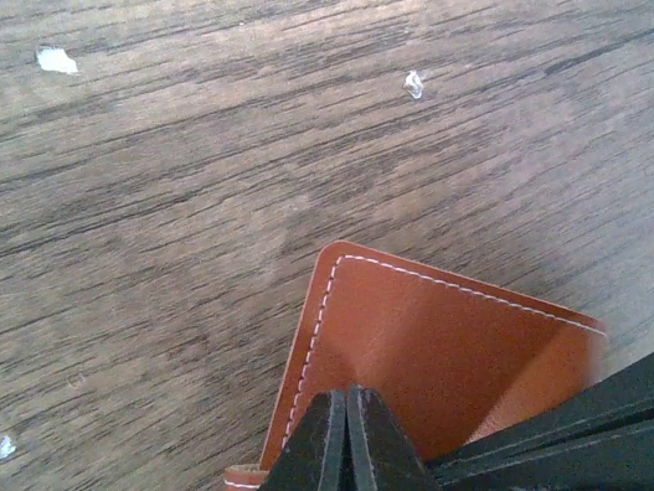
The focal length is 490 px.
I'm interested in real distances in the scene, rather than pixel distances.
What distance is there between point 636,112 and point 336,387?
0.11 m

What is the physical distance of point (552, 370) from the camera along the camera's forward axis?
0.336 ft

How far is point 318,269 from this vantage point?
98 mm

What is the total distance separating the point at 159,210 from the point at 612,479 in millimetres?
90

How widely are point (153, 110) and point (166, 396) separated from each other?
0.06 metres

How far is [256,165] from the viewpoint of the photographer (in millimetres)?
105

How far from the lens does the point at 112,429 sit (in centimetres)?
9.8

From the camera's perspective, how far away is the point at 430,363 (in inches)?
3.86

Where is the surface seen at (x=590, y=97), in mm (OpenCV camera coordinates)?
(72, -41, 129)

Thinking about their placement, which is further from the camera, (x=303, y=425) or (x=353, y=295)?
(x=353, y=295)

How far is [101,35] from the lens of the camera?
9.7cm

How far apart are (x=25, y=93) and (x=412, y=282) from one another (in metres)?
0.08

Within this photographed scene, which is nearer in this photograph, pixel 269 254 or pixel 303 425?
pixel 303 425

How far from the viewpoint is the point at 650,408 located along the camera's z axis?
71 millimetres

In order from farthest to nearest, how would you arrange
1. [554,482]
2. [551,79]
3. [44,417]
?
[551,79]
[44,417]
[554,482]

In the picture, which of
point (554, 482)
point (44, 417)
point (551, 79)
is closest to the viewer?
point (554, 482)

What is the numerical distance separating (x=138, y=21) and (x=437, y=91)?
0.07 meters

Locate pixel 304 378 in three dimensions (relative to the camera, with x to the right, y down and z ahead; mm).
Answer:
(-4, 27, 97)

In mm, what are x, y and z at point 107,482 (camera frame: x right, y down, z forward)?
(-44, 47, 98)

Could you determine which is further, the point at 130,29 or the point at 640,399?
the point at 130,29

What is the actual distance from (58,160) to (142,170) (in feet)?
0.05

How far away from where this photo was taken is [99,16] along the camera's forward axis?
9.7 cm

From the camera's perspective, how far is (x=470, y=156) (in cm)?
11.9
